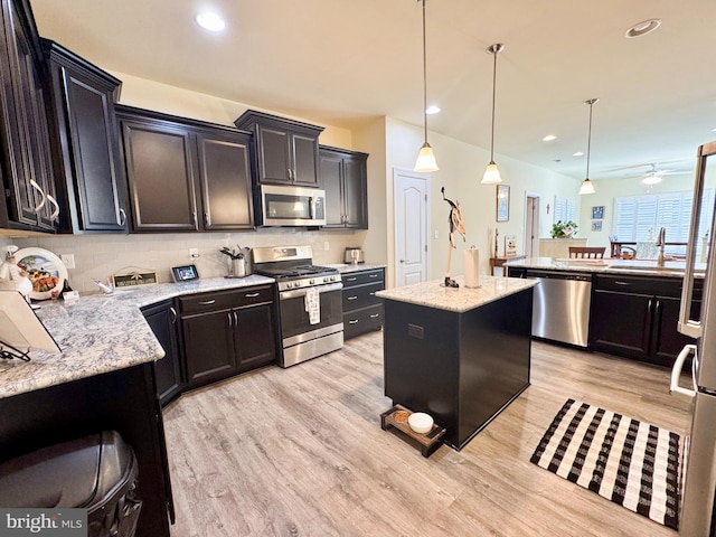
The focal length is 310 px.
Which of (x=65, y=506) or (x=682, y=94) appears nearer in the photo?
(x=65, y=506)

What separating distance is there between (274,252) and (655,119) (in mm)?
5453

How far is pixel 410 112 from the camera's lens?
3777 mm

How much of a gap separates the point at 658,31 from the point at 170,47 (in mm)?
3659

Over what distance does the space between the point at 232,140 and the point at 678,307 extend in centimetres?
438

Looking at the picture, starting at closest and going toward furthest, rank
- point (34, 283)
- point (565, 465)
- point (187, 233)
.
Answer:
point (565, 465)
point (34, 283)
point (187, 233)

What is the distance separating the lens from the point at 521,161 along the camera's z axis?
265 inches

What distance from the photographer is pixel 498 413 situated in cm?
224

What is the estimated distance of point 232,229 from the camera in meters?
3.12

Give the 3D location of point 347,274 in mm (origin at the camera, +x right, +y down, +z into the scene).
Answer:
(-127, 74, 3689)

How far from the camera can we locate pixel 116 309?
6.37 feet

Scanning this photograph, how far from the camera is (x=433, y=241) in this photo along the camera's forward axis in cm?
467

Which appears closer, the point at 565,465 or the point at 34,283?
the point at 565,465

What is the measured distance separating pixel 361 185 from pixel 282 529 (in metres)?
3.66

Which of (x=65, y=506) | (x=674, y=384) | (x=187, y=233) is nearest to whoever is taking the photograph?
(x=65, y=506)

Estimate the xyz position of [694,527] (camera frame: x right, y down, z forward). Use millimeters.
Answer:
(1357, 1046, 1243)

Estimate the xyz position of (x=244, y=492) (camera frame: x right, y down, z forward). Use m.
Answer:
(-0.60, 1.19, 1.63)

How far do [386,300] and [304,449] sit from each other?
109 centimetres

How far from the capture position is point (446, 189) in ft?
15.9

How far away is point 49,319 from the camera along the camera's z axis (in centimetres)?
174

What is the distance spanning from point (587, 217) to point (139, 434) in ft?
39.6

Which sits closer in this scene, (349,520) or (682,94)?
(349,520)

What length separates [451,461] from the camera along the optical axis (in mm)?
1812
